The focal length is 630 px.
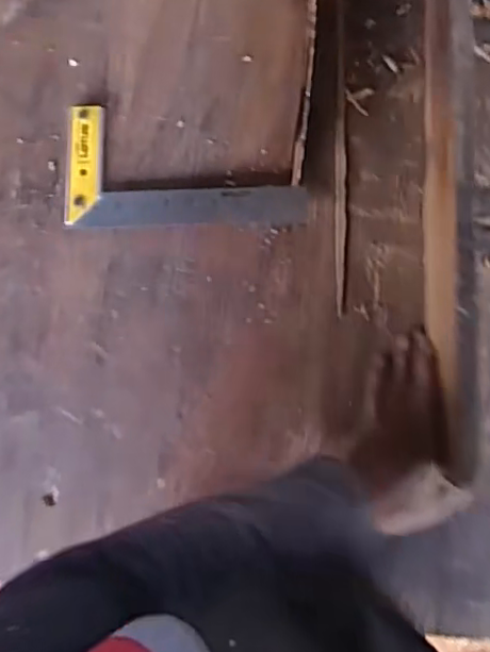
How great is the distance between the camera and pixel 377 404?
0.66 meters

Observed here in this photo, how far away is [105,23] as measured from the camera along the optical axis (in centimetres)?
65.9

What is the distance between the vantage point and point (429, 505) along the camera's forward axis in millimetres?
607

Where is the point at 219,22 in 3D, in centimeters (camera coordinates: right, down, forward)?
(-2.9, -34.3, 66.2)

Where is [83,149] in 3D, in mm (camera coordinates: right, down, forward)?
(-173, -187, 649)

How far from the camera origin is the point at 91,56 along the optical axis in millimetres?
659

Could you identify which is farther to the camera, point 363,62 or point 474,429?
point 363,62

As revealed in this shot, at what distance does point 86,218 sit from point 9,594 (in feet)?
1.17

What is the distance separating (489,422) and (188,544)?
0.33 meters

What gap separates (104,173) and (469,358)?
1.335 feet

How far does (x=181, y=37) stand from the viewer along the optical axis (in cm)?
66.1

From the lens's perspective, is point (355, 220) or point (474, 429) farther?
point (355, 220)

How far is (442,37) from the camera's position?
590mm

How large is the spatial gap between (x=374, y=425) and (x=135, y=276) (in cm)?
27.8

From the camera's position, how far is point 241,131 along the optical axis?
0.66 meters

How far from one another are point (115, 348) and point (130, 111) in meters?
0.25

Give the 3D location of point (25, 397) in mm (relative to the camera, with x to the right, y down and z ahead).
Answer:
(-221, 64, 674)

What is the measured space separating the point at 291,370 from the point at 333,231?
14.8 cm

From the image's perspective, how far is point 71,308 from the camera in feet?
2.19

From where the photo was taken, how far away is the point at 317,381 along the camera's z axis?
2.201 feet

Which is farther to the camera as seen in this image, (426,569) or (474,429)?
(426,569)
